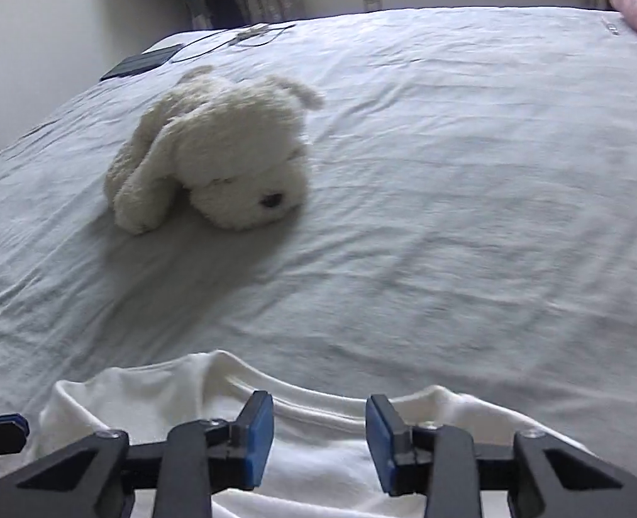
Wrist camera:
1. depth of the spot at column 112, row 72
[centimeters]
134.6 centimeters
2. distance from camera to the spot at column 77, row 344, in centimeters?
33.8 centimeters
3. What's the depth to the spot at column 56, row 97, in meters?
1.747 meters
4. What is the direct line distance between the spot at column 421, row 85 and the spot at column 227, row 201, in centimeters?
36.5 centimeters
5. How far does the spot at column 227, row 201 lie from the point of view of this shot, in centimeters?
40.3 centimeters
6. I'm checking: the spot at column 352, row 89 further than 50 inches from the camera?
no
